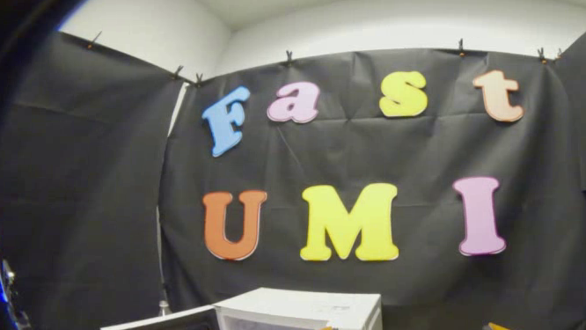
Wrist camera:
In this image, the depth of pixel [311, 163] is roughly 107.3 cm.
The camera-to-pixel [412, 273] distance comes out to 78.9 cm.
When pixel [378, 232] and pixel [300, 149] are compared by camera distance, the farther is pixel [300, 149].
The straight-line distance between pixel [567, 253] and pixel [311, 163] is 102.8 cm.
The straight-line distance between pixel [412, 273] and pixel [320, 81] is 94.5 cm.
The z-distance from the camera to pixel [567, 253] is 57.6 cm.
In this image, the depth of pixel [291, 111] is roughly 118.1 cm.
